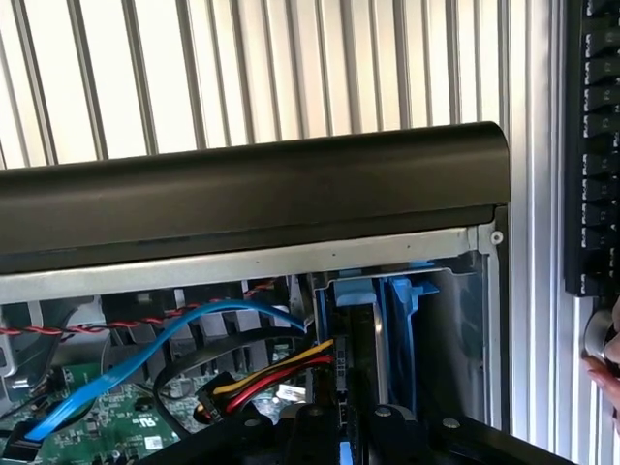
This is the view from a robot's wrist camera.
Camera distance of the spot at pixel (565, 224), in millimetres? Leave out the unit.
312
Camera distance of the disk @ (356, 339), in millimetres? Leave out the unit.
161
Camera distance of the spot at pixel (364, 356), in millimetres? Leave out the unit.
164
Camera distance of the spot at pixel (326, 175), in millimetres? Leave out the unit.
136
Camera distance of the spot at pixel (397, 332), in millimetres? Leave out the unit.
193
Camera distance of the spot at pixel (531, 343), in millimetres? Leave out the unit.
336
